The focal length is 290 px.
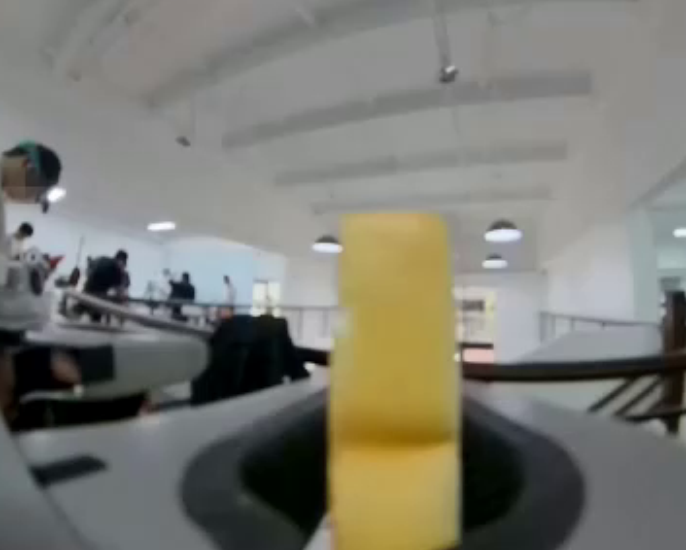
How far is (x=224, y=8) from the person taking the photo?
75.54 inches

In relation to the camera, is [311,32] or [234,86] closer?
[311,32]

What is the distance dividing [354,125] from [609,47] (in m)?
3.171

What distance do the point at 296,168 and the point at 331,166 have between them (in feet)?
2.119

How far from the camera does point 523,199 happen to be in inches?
180.81

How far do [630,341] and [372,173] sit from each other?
4.158m

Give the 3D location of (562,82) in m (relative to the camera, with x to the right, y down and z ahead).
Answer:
(2.430, -2.132, 2.292)

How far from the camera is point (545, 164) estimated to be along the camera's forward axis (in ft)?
11.890

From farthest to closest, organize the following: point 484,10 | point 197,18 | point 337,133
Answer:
point 337,133, point 197,18, point 484,10

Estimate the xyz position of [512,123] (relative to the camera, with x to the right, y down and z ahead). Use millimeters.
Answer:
(2197, -1974, 3120)

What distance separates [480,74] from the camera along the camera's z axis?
8.261ft

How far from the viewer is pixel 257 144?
428.5 centimetres

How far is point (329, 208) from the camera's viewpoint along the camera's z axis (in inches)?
241.68

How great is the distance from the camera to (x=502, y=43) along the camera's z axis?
6.650 ft

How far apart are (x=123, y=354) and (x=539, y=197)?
582.2 cm

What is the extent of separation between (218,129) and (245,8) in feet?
7.685

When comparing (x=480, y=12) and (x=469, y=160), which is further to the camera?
(x=469, y=160)

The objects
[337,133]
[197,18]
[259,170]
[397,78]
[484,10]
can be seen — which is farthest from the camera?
[259,170]

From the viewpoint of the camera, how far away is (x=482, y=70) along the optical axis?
8.062 ft

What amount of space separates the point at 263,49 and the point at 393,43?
4.244ft

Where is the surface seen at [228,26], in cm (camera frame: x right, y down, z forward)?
(-115.8, -226.7, 211.9)

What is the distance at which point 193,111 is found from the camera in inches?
134.80

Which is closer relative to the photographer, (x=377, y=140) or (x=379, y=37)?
(x=379, y=37)
